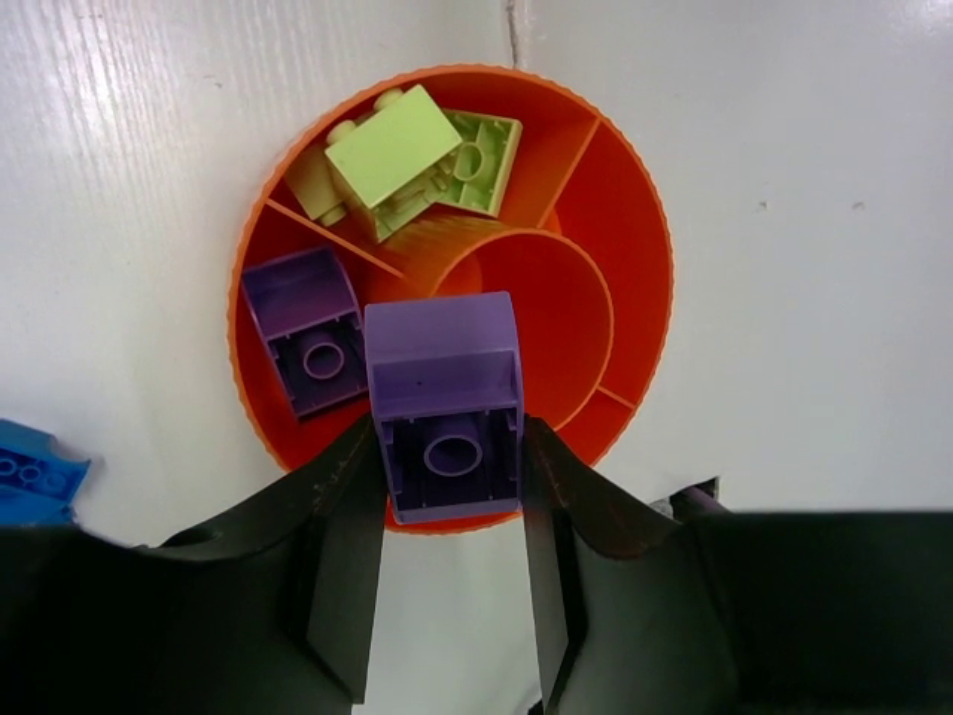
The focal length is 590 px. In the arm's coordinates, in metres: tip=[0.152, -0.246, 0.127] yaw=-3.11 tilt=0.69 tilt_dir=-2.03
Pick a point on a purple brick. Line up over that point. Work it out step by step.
Purple brick: at (444, 373)
Going straight down, the gripper lands at: (455, 430)
Gap right in the image ≈ -0.008 m
Gap up in the image ≈ 0.022 m
Image right, in the arm's axes = (cos(yaw), sin(yaw)) = (cos(-3.11), sin(-3.11)) = (-1.000, -0.032)
Image up, in the arm's axes = (-sin(yaw), cos(yaw)) = (0.032, -1.000)
Move = gap right × image right + gap up × image up = -0.008 × (-1.000, -0.032) + 0.022 × (0.032, -1.000) = (0.009, -0.022) m
New position = tip + move = (0.152, -0.246) + (0.009, -0.022) = (0.161, -0.268) m
Length of the move = √(0.009² + (-0.022)²) = 0.024 m
Already lined up (within 0.02 m)? 0.024 ≥ 0.02, so no
